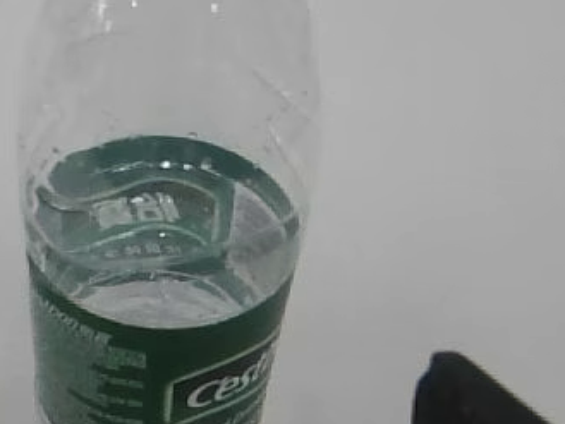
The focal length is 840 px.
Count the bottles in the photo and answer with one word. One
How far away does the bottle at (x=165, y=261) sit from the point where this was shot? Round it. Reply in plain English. Roughly 16 centimeters.
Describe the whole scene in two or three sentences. A clear plastic bottle with a green label and white lettering stands on the left, partly filled with clear liquid and cut off by the frame. The background is plain light grey. A dark object, probably part of the gripper, pokes in at the bottom right.
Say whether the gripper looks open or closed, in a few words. Unclear; only one dark tip shows
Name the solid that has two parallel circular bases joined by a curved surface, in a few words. A cylinder
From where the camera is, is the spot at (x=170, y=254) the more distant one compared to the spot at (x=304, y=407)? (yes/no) no
